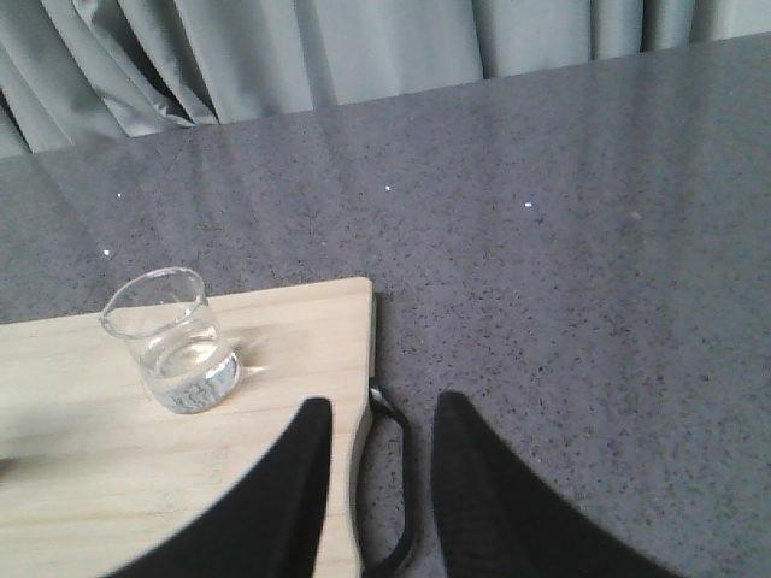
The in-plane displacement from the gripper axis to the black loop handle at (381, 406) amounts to 0.3 centimeters left and 9.3 centimeters down.
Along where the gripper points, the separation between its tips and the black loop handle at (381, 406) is 15.3 centimeters.
